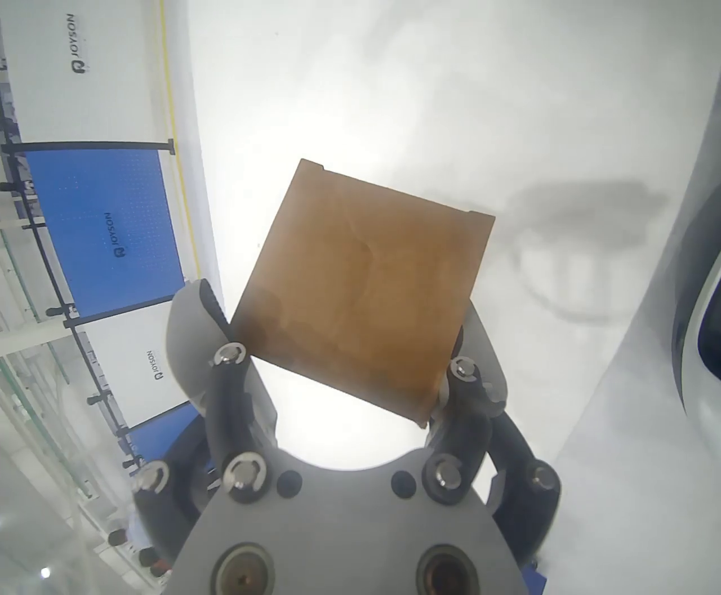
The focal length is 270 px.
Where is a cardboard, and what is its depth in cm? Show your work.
Location: (356, 294)
Endpoints: (265, 241), (461, 322)
Size in pixels = √((461 − 265)² + (322 − 241)²) = 212 px
Physical size ≈ 8.3 cm
Depth = focal length × physical size / size in pixels = 270 × 8.3 / 212 = 10.6 cm
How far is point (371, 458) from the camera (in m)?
0.367
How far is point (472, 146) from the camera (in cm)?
17.6
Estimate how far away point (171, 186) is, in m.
2.673
